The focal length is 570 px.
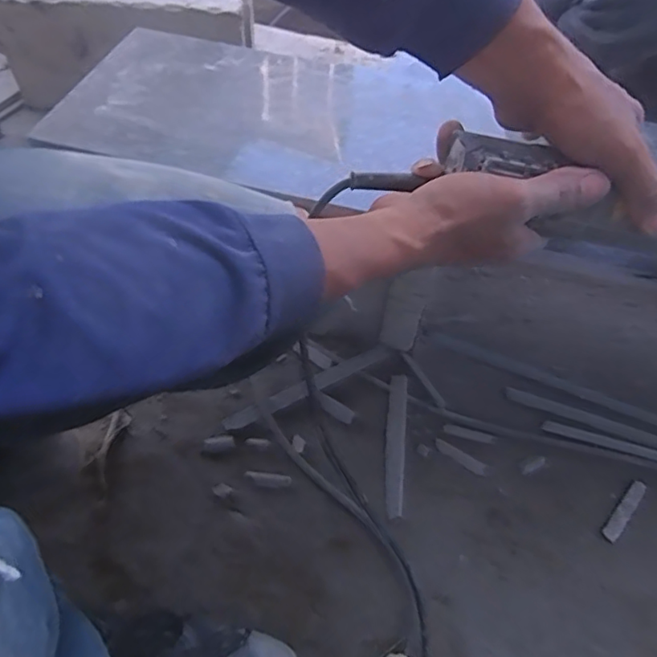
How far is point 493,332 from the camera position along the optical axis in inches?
28.48

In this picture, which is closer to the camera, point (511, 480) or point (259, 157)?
point (259, 157)

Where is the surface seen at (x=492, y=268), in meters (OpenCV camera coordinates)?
(0.227, -0.083, 0.787)

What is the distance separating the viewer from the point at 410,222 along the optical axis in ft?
1.142

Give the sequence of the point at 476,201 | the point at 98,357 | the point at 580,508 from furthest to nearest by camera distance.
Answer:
the point at 580,508 > the point at 476,201 > the point at 98,357

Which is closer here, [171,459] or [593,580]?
[593,580]

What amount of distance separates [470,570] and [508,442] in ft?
0.491

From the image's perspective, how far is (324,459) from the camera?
1.979 ft

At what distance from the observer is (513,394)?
665mm

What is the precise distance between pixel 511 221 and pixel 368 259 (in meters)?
0.091

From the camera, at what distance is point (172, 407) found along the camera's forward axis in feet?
2.128

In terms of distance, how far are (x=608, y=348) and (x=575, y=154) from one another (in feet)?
1.381

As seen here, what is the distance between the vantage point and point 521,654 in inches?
20.00

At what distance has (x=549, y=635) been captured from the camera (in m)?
0.518

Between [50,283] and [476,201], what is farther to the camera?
[476,201]

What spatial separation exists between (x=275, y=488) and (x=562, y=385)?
1.183ft

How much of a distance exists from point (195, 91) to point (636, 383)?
1.997 ft

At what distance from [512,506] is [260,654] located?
0.293m

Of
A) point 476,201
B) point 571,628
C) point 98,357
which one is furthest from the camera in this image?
point 571,628

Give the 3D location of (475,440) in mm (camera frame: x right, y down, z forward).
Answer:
(163, 124, 630)

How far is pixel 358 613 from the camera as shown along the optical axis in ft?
1.718

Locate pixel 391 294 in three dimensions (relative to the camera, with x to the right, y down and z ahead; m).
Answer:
(0.067, -0.037, 0.607)

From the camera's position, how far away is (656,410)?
0.673 metres
